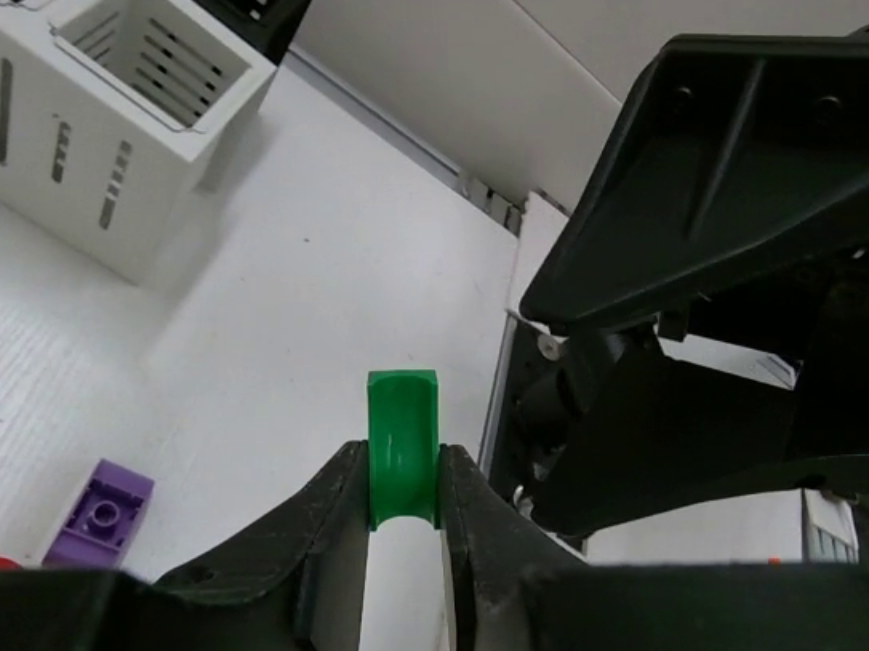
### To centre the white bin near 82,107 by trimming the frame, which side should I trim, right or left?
right

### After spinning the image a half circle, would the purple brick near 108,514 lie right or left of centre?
right

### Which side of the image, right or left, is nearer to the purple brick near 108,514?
left

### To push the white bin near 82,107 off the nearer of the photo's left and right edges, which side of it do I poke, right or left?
right

